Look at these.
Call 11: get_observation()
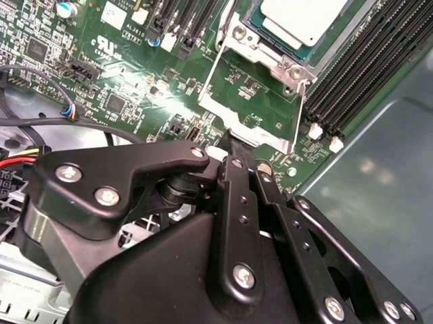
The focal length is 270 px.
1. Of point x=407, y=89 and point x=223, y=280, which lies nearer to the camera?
Point x=223, y=280.
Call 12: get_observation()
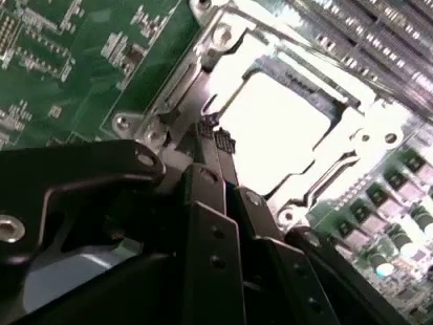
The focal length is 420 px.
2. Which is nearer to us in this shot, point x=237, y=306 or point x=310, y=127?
Point x=237, y=306.
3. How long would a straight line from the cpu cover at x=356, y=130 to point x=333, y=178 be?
Around 2.3 cm.
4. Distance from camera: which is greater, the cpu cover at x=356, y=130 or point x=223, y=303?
The cpu cover at x=356, y=130.
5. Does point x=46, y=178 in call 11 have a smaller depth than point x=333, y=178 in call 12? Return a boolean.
True
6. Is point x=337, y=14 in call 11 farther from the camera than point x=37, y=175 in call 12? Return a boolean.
True
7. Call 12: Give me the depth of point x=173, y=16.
Around 14.9 cm.
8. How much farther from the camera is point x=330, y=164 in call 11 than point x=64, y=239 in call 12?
11.6 cm.
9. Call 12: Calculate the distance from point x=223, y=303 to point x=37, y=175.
Around 4.7 cm.
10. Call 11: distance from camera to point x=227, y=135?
Around 16.8 cm.
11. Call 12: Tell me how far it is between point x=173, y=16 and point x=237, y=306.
Around 10.9 cm.
